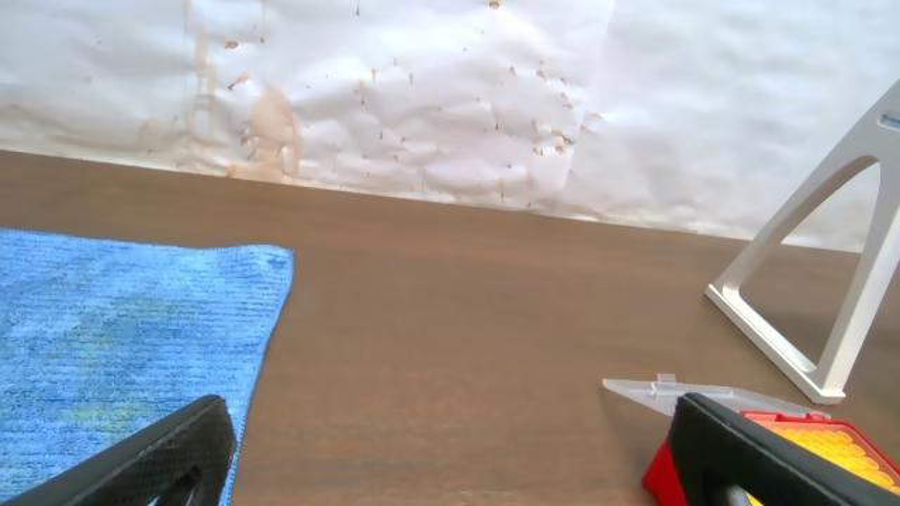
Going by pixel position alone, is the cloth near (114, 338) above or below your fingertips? Above.
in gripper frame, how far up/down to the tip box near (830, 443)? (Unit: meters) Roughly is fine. Down by 0.15 meters.
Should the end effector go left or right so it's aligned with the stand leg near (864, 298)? Right.
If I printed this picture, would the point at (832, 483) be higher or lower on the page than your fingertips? Lower.
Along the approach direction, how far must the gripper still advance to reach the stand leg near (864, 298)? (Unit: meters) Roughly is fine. Around 0.27 meters.
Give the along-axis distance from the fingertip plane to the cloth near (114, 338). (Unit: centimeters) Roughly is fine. Around 18 centimeters.
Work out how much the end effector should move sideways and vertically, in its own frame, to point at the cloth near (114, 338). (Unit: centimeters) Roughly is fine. Left by 25 centimeters, down by 12 centimeters.
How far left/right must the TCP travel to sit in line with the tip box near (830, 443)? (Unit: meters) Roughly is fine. Right by 0.23 meters.
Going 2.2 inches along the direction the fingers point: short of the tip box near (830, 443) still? Yes.
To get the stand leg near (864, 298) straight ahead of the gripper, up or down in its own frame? Down.
